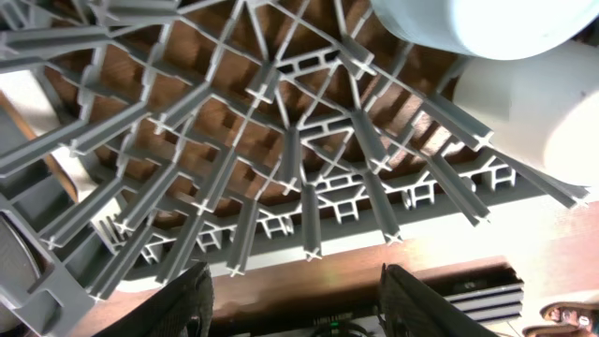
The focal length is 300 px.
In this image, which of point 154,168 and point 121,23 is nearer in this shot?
point 121,23

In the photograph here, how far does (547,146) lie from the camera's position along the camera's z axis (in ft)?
0.473

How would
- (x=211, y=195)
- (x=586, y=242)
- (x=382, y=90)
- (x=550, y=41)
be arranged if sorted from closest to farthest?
1. (x=550, y=41)
2. (x=211, y=195)
3. (x=382, y=90)
4. (x=586, y=242)

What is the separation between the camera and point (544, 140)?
14.4 centimetres

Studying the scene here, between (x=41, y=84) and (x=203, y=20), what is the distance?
0.440 feet

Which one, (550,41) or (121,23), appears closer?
(550,41)

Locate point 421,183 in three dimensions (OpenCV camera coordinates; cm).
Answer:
(10.4, 1.3, 25.2)

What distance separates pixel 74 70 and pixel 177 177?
11.2 centimetres

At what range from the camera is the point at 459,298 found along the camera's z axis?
31.9 centimetres

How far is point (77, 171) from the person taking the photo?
24.0cm

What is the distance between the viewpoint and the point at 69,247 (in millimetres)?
259

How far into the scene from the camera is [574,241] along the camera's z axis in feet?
1.007

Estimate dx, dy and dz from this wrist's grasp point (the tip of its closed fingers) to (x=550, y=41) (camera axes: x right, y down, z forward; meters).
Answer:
(0.089, -0.079, 0.011)

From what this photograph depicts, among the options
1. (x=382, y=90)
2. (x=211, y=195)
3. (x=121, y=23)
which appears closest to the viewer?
(x=121, y=23)

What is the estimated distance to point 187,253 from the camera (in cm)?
23.6

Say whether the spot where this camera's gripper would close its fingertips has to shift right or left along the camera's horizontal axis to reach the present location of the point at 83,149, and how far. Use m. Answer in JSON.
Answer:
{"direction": "left", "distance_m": 0.116}

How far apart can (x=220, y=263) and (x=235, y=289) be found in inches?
3.06

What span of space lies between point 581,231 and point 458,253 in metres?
0.120

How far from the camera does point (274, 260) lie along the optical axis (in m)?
0.279

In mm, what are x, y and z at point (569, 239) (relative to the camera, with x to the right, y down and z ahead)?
(277, 72, 305)

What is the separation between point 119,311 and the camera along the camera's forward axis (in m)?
0.366

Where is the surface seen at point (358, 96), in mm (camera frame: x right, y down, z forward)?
(48, -55, 235)

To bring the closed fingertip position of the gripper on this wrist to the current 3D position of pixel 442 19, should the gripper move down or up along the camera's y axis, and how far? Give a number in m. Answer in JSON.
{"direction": "up", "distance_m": 0.087}

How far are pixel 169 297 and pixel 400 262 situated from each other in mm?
296

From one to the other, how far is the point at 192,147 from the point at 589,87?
0.253 m

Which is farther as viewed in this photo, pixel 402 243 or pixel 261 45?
pixel 402 243

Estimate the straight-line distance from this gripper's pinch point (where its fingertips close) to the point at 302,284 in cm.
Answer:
26.1
